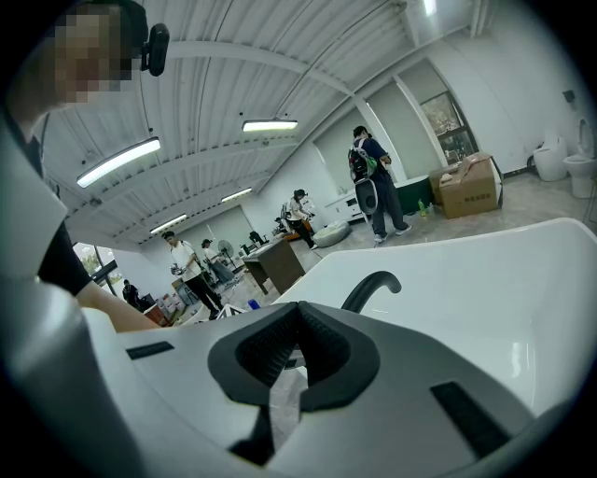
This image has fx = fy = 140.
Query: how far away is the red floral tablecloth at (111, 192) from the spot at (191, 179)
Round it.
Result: Not in the image
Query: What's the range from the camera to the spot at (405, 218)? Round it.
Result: Around 7 feet
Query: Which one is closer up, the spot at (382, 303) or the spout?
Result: The spout
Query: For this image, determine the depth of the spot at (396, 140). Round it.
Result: Around 8 feet
